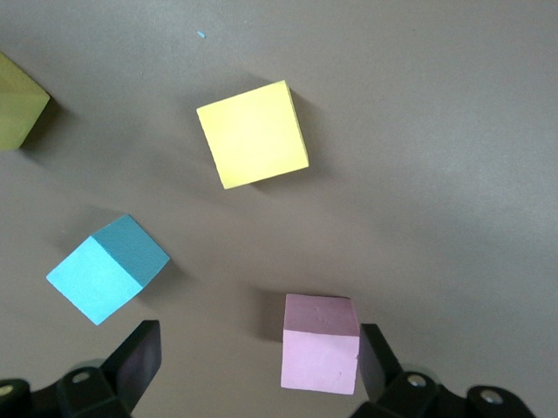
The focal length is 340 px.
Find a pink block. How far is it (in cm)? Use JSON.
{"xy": [320, 330], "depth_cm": 28.1}
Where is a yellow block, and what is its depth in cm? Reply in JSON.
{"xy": [250, 128], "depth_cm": 23.1}
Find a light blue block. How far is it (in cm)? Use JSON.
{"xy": [115, 263], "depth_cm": 27.1}
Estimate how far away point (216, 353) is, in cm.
36.0
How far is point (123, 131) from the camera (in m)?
0.300
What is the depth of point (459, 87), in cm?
26.8
